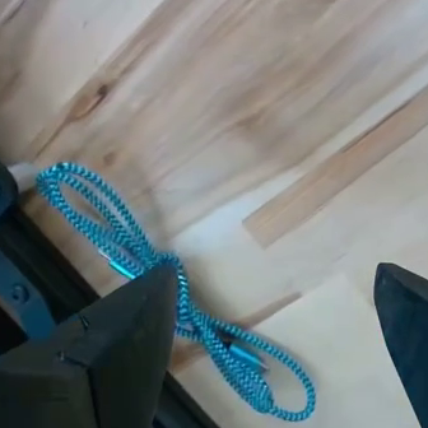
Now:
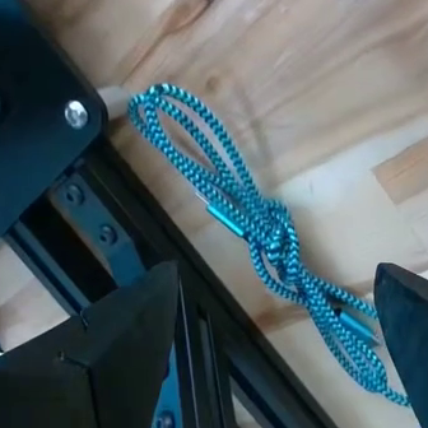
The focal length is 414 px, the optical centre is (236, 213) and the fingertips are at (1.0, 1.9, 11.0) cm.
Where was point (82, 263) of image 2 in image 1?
out of view
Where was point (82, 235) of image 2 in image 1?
out of view
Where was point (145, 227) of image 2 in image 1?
[56, 283]
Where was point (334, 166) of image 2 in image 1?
[212, 221]
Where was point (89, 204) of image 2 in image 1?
[2, 267]
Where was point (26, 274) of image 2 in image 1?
out of view
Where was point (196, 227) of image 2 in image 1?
[103, 280]
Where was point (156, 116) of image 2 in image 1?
[58, 189]
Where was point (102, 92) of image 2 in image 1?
[12, 169]
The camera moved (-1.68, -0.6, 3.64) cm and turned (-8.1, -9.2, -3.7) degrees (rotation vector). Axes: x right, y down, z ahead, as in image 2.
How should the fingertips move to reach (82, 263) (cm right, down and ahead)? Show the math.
Same point in image 1: out of view, so can't triangulate
Depth by eye ≈ 20.7 cm
Right of the camera = (x - centre x) * depth / focal length = (82 - 236) * 20.7 / 414 = -7.7 cm
Down from the camera = (y - centre y) * depth / focal length = (263 - 213) * 20.7 / 414 = 2.5 cm
Offset = (right, down, depth) - fingertips = (-7.7, 2.5, 20.7) - (1.0, 1.9, 11.0) = (-8.7, 0.6, 9.7) cm
Would closing now pinch that exact spot? no
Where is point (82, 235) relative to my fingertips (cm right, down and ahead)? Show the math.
Same point in image 1: out of view, so can't triangulate
Depth by eye ≈ 20.8 cm
Right of the camera = (x - centre x) * depth / focal length = (82 - 236) * 20.8 / 414 = -7.7 cm
Down from the camera = (y - centre y) * depth / focal length = (235 - 213) * 20.8 / 414 = 1.1 cm
Offset = (right, down, depth) - fingertips = (-7.7, 1.1, 20.8) - (1.0, 1.9, 11.0) = (-8.7, -0.8, 9.8) cm
Would closing now pinch that exact spot? no
